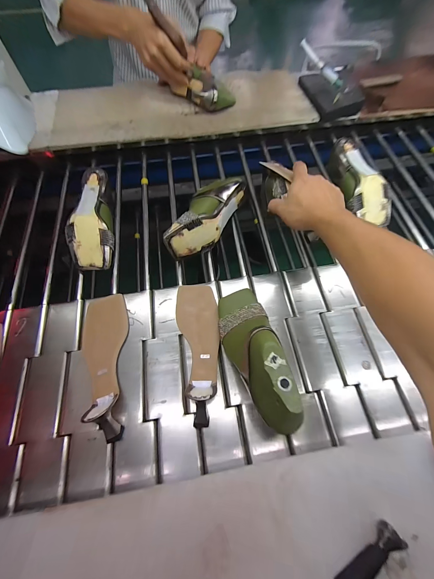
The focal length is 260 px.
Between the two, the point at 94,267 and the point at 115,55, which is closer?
the point at 94,267

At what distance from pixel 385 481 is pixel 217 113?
2.639 ft

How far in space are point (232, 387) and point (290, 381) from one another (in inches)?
5.64

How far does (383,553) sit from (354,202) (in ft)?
1.799

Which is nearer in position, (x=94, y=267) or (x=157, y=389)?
(x=157, y=389)

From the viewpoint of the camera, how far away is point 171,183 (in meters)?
0.635

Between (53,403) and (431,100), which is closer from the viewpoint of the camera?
(53,403)

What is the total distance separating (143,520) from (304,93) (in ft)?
3.159

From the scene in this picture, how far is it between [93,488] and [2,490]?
4.76 inches

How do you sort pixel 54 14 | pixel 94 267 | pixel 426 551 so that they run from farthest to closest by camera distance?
pixel 54 14 > pixel 94 267 > pixel 426 551

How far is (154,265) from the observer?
0.801 meters

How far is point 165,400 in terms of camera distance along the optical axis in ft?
1.335

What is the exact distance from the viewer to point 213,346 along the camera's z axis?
1.442ft

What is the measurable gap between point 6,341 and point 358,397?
1.966 ft

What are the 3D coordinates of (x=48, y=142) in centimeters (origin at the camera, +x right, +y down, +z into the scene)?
(-39.9, -34.8, 61.3)

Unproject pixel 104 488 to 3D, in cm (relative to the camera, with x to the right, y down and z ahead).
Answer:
(-15.5, 27.5, 35.7)

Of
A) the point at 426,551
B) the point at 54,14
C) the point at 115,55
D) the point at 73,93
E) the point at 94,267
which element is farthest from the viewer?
the point at 115,55

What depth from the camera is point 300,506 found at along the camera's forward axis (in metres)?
0.301

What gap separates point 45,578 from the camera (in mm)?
280

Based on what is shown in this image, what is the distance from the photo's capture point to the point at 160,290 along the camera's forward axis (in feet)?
1.613

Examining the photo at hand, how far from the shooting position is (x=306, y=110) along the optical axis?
671 mm

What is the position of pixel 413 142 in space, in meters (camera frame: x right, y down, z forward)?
(0.538, -0.400, 0.707)

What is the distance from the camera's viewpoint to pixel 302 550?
281mm
